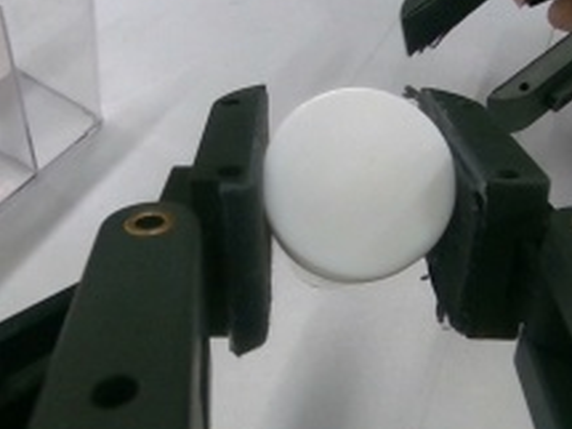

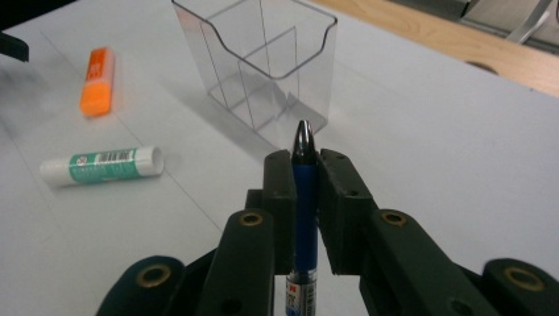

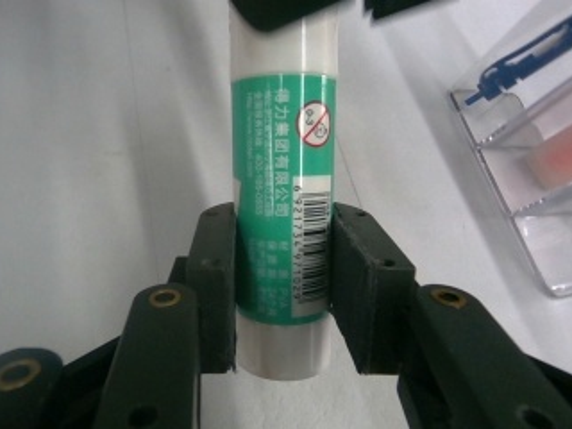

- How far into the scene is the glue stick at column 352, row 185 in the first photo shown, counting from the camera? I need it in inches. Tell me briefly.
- 3.7 in.
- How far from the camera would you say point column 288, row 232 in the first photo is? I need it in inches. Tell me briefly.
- It's about 3.7 in away.
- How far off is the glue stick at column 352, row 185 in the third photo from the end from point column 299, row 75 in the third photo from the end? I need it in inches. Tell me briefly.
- I'd say 8.8 in.
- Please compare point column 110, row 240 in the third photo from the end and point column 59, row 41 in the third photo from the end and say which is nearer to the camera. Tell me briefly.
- Point column 110, row 240 in the third photo from the end is the nearer one.
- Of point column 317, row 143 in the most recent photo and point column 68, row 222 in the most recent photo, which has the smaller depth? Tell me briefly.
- It looks like point column 317, row 143 in the most recent photo is nearer.
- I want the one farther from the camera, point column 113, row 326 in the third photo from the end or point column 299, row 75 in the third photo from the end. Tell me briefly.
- The farther one is point column 299, row 75 in the third photo from the end.
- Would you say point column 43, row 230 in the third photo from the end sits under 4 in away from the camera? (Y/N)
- N
